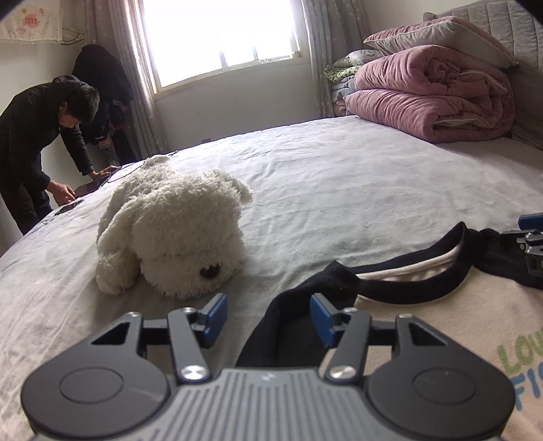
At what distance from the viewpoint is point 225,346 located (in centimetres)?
18.9

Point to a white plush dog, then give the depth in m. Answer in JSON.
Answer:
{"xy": [176, 231], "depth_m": 0.222}

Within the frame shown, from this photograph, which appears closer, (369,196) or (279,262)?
(279,262)

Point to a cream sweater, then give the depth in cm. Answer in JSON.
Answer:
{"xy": [459, 314], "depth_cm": 15.5}

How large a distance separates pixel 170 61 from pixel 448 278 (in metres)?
2.652

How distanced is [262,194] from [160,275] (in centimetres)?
25.9

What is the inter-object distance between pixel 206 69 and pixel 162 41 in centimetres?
57.8

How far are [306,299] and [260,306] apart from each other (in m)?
0.046

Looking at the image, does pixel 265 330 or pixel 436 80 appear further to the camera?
pixel 436 80

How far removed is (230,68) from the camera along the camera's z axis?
1.888 meters

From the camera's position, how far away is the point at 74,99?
0.744 meters

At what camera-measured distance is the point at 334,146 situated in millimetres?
653

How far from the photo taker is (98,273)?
0.261 metres

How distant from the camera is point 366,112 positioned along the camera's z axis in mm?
879

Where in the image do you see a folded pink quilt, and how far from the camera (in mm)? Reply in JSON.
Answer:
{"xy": [431, 98], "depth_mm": 543}

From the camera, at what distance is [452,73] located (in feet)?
1.629

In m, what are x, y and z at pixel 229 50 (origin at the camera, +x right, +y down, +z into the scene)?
(-0.355, -1.748, 1.860)

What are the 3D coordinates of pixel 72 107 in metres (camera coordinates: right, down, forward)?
(-0.866, -0.584, 0.759)

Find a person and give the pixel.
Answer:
(37, 135)

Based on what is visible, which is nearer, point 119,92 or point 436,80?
point 436,80

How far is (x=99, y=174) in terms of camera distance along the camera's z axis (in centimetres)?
118.6
